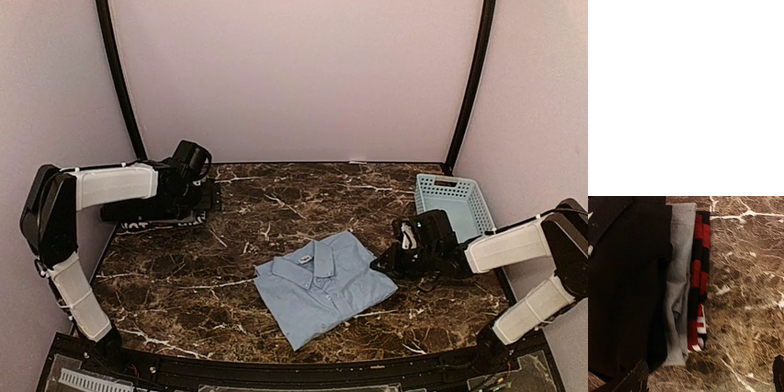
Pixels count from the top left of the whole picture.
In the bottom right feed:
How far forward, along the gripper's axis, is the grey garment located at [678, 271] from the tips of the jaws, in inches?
4.1 in.
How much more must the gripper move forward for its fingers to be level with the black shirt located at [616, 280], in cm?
6.8 cm.
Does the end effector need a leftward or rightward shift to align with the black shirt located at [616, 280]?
Left.
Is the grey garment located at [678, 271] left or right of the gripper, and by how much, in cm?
3.7 cm left.
